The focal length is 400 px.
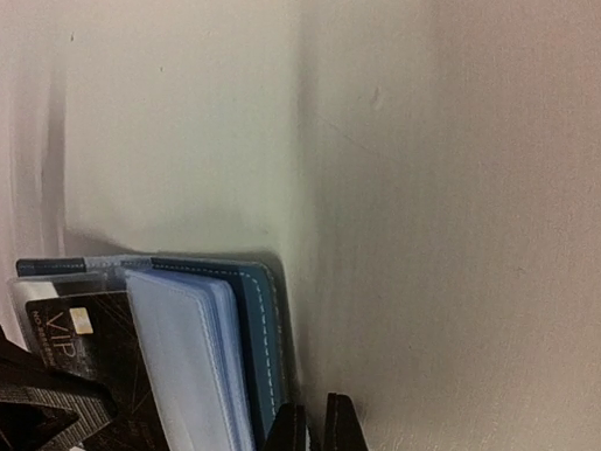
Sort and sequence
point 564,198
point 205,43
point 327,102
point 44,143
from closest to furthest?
1. point 564,198
2. point 327,102
3. point 205,43
4. point 44,143

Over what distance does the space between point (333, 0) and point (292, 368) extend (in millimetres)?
92

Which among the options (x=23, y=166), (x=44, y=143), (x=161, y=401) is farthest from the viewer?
(x=23, y=166)

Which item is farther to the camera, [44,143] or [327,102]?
[44,143]

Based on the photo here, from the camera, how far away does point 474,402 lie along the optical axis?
0.07 metres

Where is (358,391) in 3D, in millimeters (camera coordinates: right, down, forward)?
(14, 41, 92)

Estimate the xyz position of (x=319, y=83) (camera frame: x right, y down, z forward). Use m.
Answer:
(0.004, -0.032, 0.086)

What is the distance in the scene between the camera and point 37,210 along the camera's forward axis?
0.22 metres

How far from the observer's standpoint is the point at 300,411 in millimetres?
89

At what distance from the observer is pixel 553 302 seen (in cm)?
6.3

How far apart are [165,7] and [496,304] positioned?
0.13 meters

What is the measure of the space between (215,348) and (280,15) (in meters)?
0.09

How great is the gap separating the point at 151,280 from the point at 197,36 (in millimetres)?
74

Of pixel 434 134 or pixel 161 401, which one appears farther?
pixel 161 401

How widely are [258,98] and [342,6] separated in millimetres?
32

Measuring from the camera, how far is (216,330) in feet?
0.32

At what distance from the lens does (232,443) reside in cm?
10.3

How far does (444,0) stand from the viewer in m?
0.07

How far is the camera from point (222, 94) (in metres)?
0.10

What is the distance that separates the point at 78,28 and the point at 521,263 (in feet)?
0.67

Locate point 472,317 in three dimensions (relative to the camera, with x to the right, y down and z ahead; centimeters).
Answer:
(3.4, 1.8, 7.3)

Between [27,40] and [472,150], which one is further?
[27,40]

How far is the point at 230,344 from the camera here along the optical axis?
9.8 centimetres
